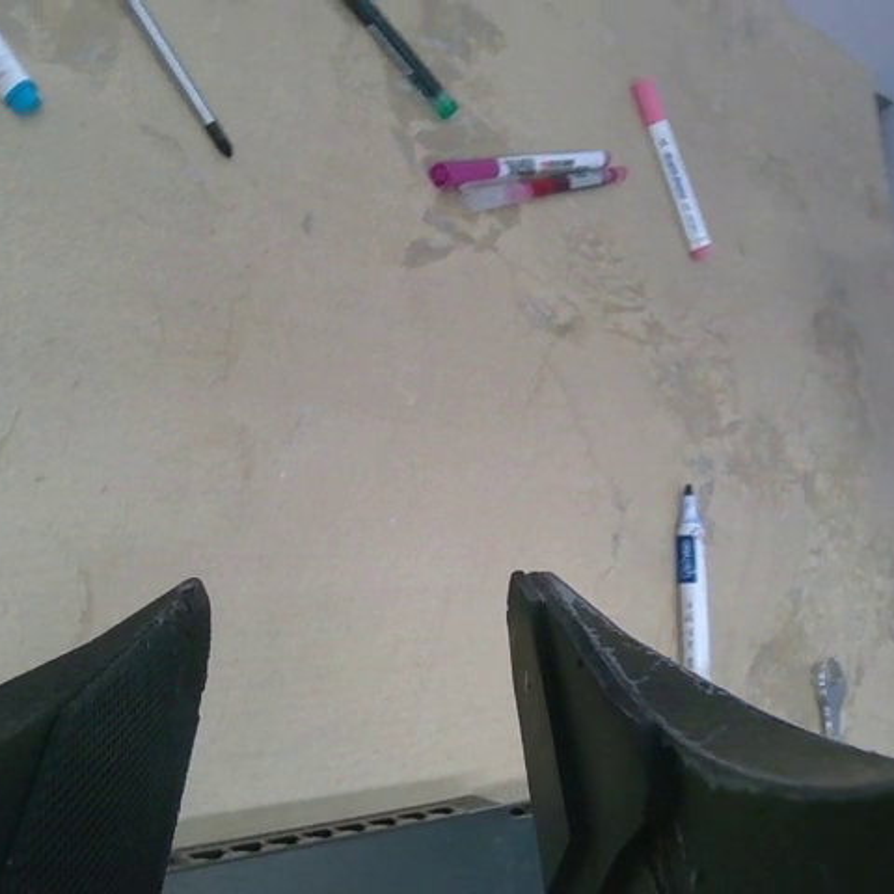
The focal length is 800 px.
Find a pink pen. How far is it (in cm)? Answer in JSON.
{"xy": [650, 107], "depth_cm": 52.0}
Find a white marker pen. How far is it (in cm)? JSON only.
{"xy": [10, 92], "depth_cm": 27.7}
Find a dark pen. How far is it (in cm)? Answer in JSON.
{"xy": [399, 47], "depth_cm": 39.3}
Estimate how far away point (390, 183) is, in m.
0.39
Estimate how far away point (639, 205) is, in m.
0.51
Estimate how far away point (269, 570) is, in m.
0.32
